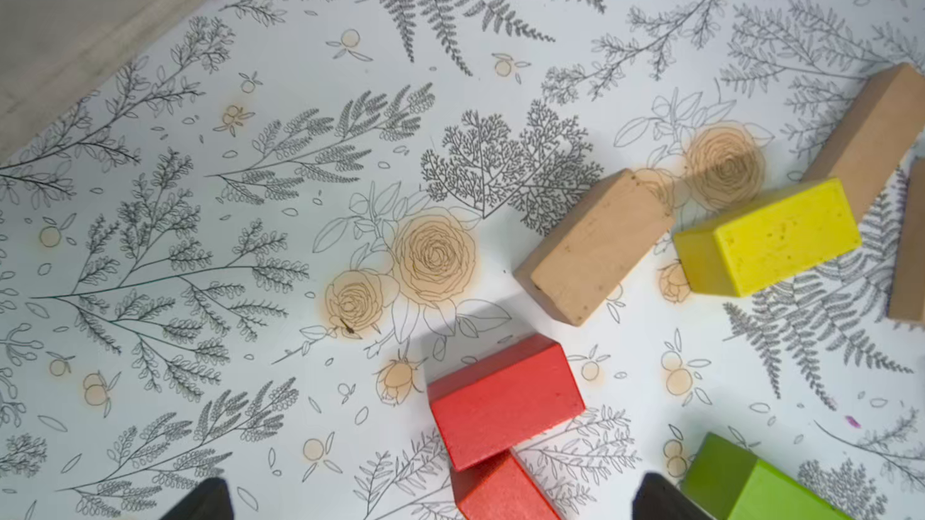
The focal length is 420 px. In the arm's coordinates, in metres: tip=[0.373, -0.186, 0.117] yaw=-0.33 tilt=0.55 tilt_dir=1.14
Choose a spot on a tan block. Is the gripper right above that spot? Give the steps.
Tan block: at (882, 125)
Spot straight below the gripper: (412, 389)
Offset right in the picture ≈ 0.216 m
Offset up in the picture ≈ 0.114 m
Picture right, in the arm's axes = (cos(yaw), sin(yaw)) = (cos(-0.33), sin(-0.33)) = (0.946, -0.324)
Picture up, in the arm's axes = (-sin(yaw), cos(yaw)) = (0.324, 0.946)
Move = offset right × picture right + offset up × picture up = 0.216 × (0.946, -0.324) + 0.114 × (0.324, 0.946) = (0.241, 0.038) m
New position = tip + move = (0.373, -0.186) + (0.241, 0.038) = (0.614, -0.148) m
Length of the move = √(0.241² + 0.038²) = 0.244 m
Lined up (within 0.02 m)? 0.244 ≥ 0.02, so no
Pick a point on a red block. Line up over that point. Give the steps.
Red block: at (501, 400)
Spot straight below the gripper: (412, 389)
Offset right in the picture ≈ 0.034 m
Offset up in the picture ≈ 0.001 m
Picture right, in the arm's axes = (cos(yaw), sin(yaw)) = (cos(-0.33), sin(-0.33)) = (0.946, -0.324)
Picture up, in the arm's axes = (-sin(yaw), cos(yaw)) = (0.324, 0.946)
Move = offset right × picture right + offset up × picture up = 0.034 × (0.946, -0.324) + 0.001 × (0.324, 0.946) = (0.032, -0.010) m
New position = tip + move = (0.373, -0.186) + (0.032, -0.010) = (0.405, -0.196) m
Length of the move = √(0.032² + (-0.010)²) = 0.034 m
Already lined up (within 0.02 m)? 0.034 ≥ 0.02, so no
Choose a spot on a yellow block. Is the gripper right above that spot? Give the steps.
Yellow block: at (794, 227)
Spot straight below the gripper: (412, 389)
Offset right in the picture ≈ 0.158 m
Offset up in the picture ≈ 0.067 m
Picture right, in the arm's axes = (cos(yaw), sin(yaw)) = (cos(-0.33), sin(-0.33)) = (0.946, -0.324)
Picture up, in the arm's axes = (-sin(yaw), cos(yaw)) = (0.324, 0.946)
Move = offset right × picture right + offset up × picture up = 0.158 × (0.946, -0.324) + 0.067 × (0.324, 0.946) = (0.171, 0.012) m
New position = tip + move = (0.373, -0.186) + (0.171, 0.012) = (0.544, -0.174) m
Length of the move = √(0.171² + 0.012²) = 0.171 m
Lined up (within 0.02 m)? 0.171 ≥ 0.02, so no
